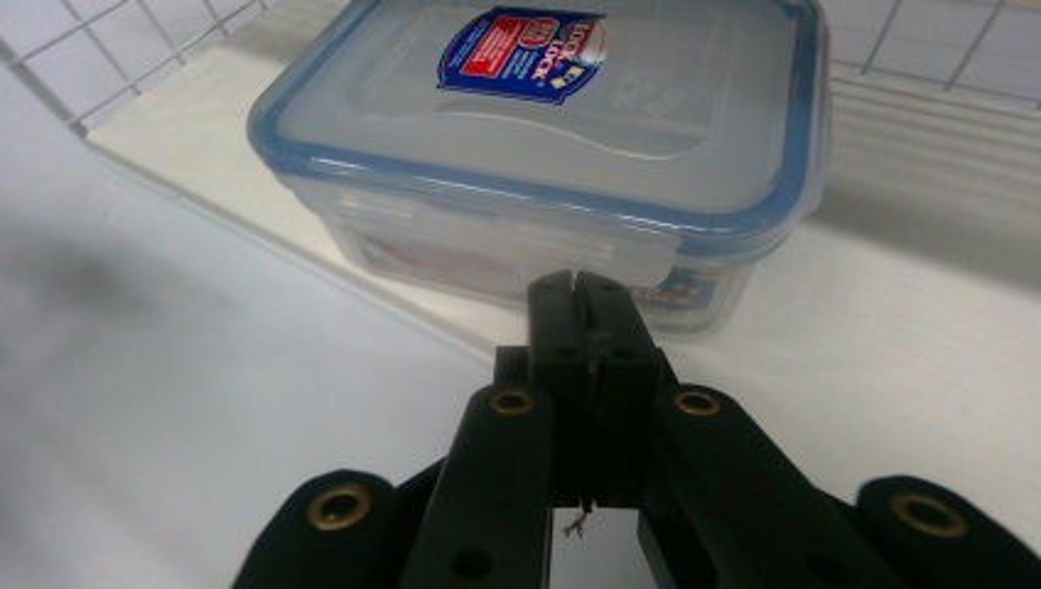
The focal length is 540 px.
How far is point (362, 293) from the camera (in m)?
0.174
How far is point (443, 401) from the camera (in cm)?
14.9
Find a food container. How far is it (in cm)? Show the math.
Position in the image: (553, 136)
Edges: (268, 166), (826, 166)
Size in pixels = 826 - 268 = 558 px
Physical size ≈ 11.7 cm
Depth = focal length × physical size / size in pixels = 540 × 11.7 / 558 = 11.3 cm
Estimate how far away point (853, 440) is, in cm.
11.7
